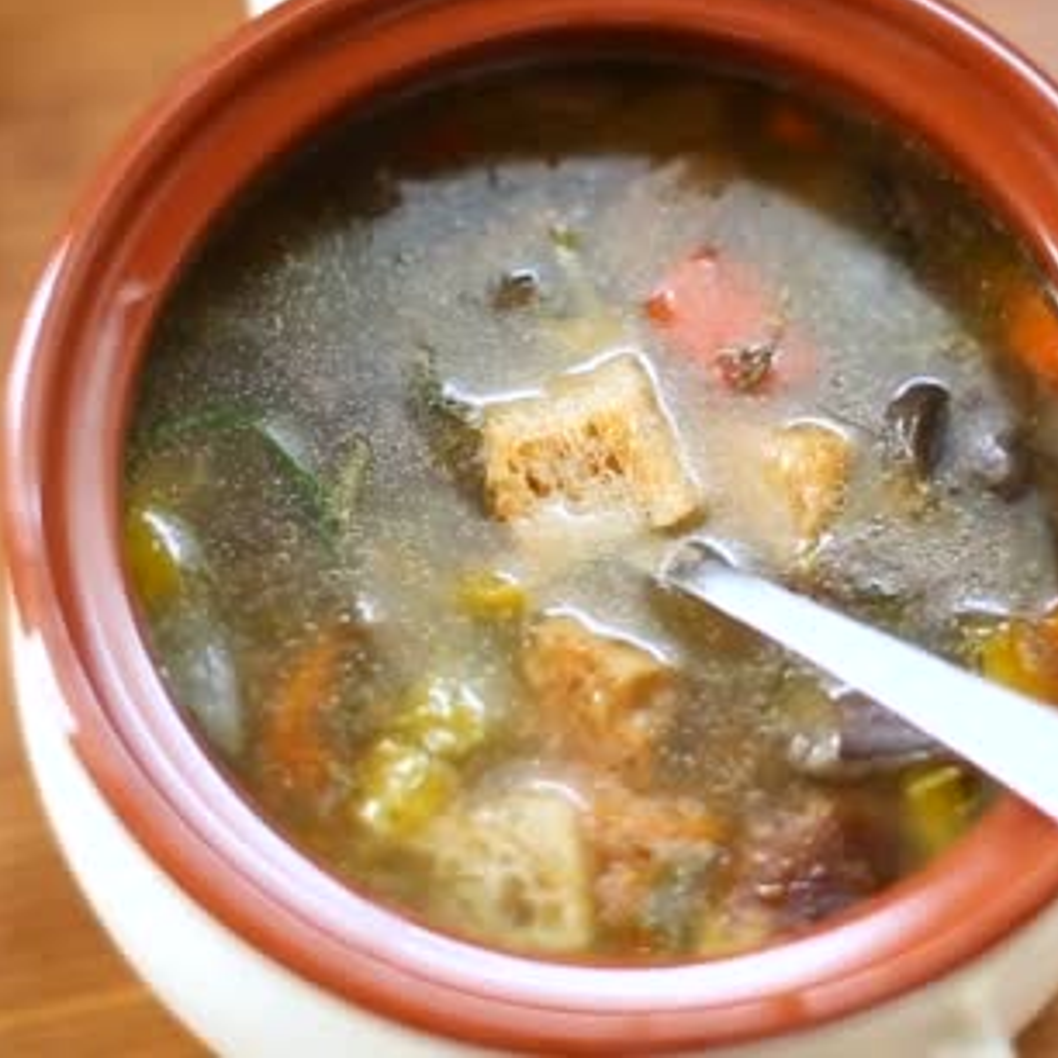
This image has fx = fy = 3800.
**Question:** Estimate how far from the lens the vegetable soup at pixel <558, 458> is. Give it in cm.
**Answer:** Somewhere near 40.7 centimetres.

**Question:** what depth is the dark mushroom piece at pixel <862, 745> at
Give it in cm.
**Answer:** I'd say 39.0 centimetres.

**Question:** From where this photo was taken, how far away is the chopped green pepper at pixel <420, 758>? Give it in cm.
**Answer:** Around 39.3 centimetres.

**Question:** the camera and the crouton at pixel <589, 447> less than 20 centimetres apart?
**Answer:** No

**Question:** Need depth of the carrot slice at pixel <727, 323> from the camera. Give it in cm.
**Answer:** The depth is 41.9 centimetres.

